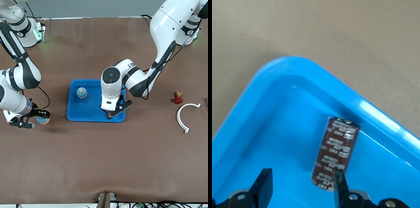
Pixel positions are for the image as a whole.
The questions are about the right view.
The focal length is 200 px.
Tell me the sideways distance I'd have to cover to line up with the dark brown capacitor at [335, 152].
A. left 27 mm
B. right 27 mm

B. right 27 mm

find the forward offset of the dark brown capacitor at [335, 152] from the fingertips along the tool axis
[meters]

0.010 m

